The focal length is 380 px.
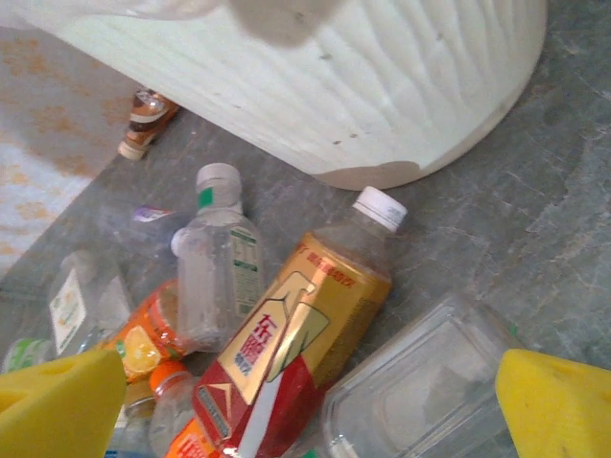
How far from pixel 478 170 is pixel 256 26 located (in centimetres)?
16.9

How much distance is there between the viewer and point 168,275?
41.3 centimetres

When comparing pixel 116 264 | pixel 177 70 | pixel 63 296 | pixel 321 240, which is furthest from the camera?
pixel 116 264

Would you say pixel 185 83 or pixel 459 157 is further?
pixel 459 157

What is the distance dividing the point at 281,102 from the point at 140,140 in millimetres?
402

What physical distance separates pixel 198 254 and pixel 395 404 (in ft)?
0.61

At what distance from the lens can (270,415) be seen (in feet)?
0.70

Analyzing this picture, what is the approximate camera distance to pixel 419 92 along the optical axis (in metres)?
0.19

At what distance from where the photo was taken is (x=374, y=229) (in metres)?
0.23

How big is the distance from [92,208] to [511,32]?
1.997 feet

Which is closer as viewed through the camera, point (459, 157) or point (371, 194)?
point (371, 194)

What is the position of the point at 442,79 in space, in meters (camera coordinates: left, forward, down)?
(-0.071, 0.192, -0.078)

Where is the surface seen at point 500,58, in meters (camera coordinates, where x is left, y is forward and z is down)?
(-0.106, 0.200, -0.093)

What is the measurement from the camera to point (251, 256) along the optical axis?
310mm

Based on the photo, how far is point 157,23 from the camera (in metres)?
0.13

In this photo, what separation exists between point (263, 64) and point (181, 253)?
0.20 metres

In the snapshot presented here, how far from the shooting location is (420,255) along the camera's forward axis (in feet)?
0.80

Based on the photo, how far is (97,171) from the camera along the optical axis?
24.85 inches

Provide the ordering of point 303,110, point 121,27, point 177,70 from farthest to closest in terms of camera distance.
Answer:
point 303,110 → point 177,70 → point 121,27

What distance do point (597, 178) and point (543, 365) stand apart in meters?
0.17

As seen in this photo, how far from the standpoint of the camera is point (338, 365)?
0.23 meters

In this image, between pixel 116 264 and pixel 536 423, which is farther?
pixel 116 264

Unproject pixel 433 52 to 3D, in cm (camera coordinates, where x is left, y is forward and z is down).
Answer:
(-6.1, 17.6, -8.4)
